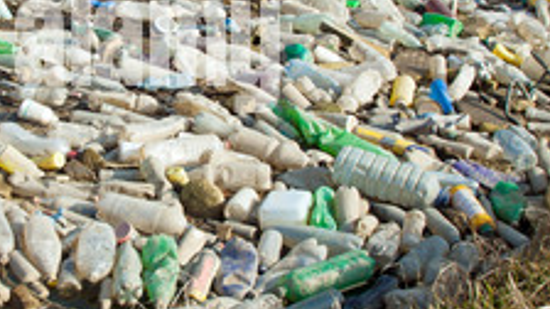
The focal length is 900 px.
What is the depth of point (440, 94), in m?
5.09
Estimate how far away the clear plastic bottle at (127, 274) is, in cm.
353.9
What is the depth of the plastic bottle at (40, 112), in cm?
467.2
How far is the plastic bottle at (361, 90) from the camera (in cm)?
503.1
